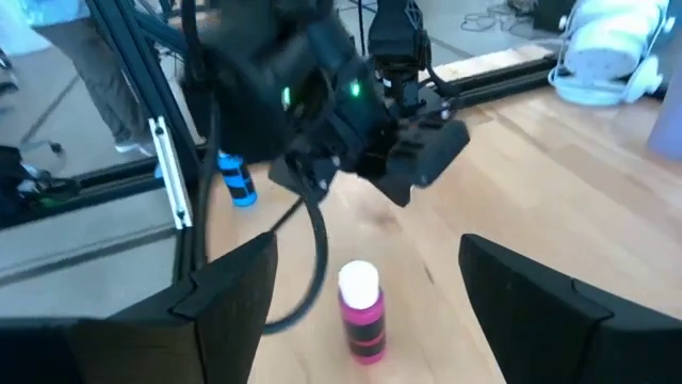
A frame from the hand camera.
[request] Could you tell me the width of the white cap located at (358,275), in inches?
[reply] Best guess: 1.1 inches.
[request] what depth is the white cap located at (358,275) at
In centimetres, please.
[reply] It's 23.9 centimetres away.
